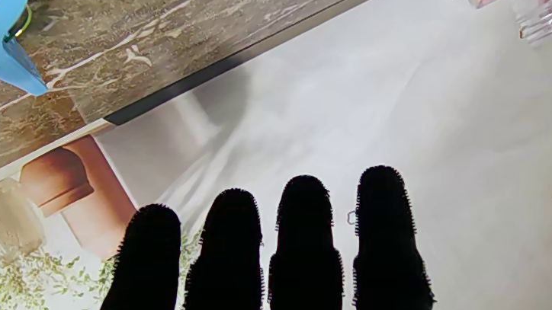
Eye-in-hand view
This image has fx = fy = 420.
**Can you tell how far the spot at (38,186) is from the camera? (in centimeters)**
~56.1 centimeters

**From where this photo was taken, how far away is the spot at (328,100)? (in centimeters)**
~62.7 centimeters

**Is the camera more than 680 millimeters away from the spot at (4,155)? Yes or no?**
no

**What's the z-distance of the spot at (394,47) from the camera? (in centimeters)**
~64.5 centimeters

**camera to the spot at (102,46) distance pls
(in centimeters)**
~29.8 centimeters

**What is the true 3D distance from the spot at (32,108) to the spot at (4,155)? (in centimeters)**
~12.2 centimeters

